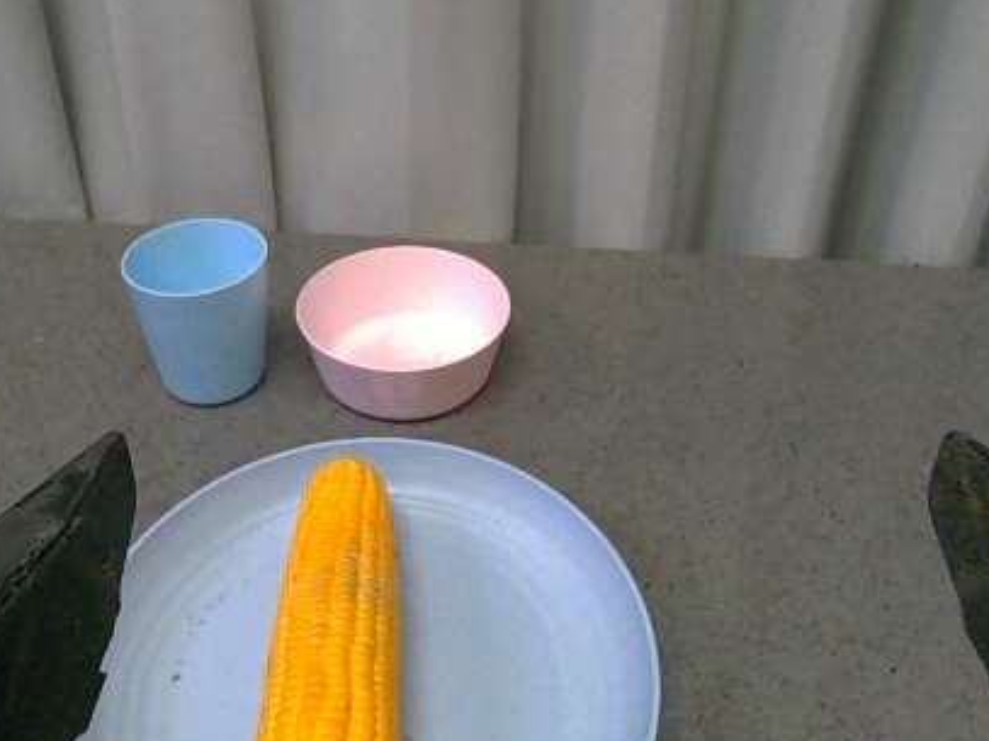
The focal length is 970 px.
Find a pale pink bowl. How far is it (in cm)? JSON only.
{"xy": [402, 324], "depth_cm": 58.8}
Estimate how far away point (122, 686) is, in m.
0.372
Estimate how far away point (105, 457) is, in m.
0.092
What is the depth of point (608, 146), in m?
0.650
